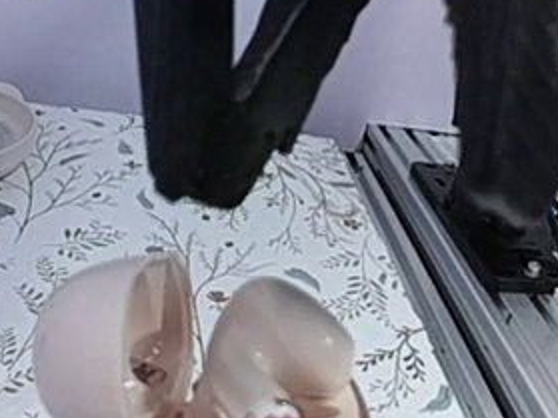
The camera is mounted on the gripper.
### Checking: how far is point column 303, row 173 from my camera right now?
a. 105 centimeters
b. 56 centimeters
b.

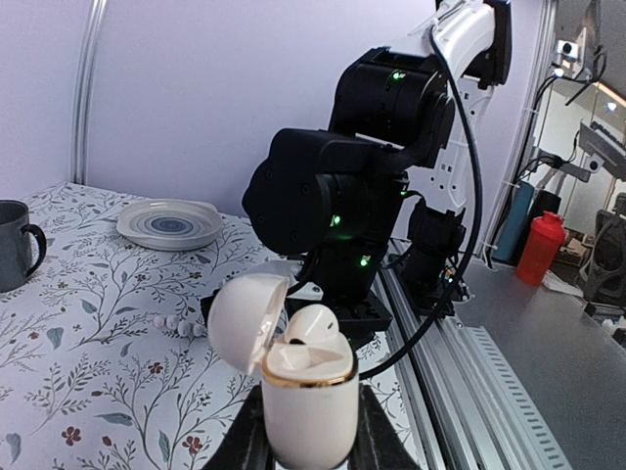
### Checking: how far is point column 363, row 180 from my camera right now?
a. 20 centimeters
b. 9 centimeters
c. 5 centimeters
a.

